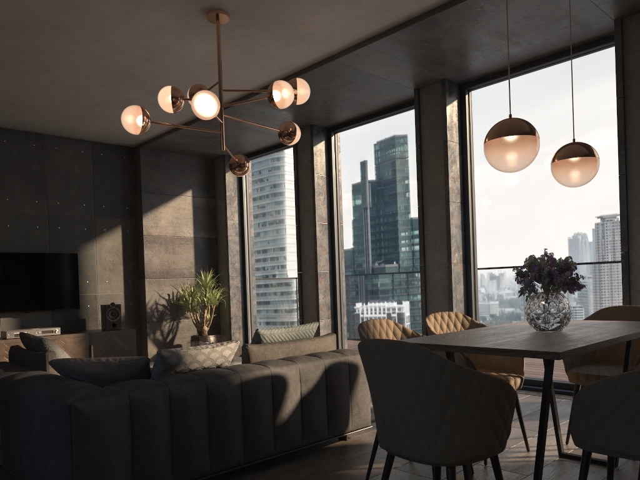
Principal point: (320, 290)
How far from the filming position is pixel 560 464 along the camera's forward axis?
3.05 m

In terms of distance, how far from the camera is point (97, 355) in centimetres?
682

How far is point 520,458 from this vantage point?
3.17 m

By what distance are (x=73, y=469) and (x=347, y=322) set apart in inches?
186

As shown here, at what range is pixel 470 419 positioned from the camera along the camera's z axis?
1.92 meters

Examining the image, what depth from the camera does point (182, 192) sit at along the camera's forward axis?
8.04 m

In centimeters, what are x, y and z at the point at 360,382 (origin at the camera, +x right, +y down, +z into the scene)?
(26, 60, 361)

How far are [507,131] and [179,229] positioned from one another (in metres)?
6.30

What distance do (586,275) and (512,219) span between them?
34.1 inches

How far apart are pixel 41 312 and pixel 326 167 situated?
399 cm

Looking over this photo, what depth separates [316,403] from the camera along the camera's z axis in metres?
3.33

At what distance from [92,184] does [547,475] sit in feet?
21.6

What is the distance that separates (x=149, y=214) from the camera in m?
7.68

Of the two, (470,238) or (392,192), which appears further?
(392,192)

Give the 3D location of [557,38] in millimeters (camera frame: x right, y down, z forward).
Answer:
(1970, -2088, 4571)

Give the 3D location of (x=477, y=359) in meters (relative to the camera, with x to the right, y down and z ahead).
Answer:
(1.01, 0.44, 3.55)

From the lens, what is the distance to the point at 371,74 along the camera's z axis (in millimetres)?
5222

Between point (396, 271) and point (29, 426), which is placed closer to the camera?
point (29, 426)

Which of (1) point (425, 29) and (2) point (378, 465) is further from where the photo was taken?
(1) point (425, 29)

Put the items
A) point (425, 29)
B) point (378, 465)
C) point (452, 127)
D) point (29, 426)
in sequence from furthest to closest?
point (452, 127), point (425, 29), point (378, 465), point (29, 426)

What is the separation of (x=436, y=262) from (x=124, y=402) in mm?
3759

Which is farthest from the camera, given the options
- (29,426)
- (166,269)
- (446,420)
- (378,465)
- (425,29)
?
(166,269)

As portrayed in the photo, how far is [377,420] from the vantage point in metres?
2.12
